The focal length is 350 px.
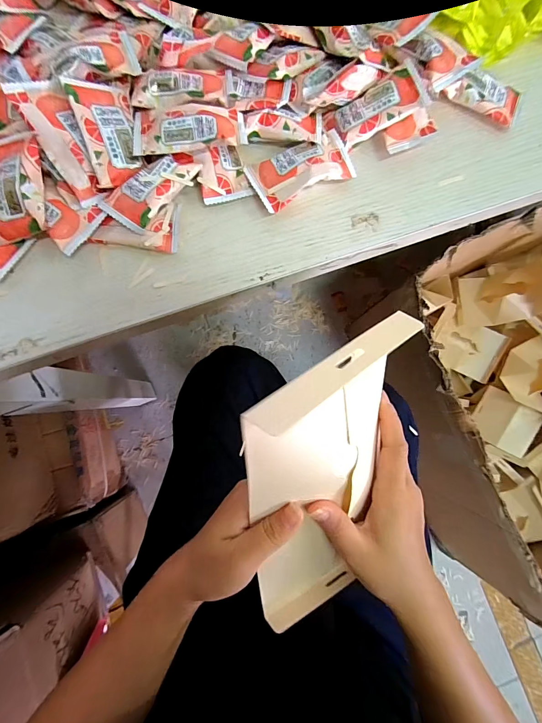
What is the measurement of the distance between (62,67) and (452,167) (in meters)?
0.284

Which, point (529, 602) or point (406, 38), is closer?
point (406, 38)

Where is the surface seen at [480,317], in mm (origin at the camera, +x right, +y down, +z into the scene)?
(491, -102, 808)

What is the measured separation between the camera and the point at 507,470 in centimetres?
82.5

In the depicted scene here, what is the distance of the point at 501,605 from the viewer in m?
0.906

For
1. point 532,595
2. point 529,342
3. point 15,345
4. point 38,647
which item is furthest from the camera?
point 529,342

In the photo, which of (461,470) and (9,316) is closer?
(9,316)

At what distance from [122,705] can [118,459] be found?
70.4 cm

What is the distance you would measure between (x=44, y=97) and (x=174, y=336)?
2.419 ft

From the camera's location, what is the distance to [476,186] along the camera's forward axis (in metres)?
0.269

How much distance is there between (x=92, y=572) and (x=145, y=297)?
0.602 meters

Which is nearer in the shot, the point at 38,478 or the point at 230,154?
the point at 230,154

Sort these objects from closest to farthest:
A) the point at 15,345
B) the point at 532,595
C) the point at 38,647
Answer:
the point at 15,345, the point at 38,647, the point at 532,595

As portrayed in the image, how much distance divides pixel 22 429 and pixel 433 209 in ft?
2.263

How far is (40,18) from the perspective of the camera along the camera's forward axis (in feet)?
0.810

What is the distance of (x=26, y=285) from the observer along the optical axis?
0.780ft

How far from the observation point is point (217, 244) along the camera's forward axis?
9.85 inches

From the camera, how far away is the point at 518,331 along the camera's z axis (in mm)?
822

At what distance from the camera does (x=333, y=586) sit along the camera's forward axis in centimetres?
27.9

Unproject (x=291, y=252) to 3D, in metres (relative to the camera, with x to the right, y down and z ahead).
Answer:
(0.015, -0.080, 0.254)

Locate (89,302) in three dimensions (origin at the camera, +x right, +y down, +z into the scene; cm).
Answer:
(-12.5, -4.1, 23.7)

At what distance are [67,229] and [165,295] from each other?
0.245 ft

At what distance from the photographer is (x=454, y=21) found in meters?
0.264
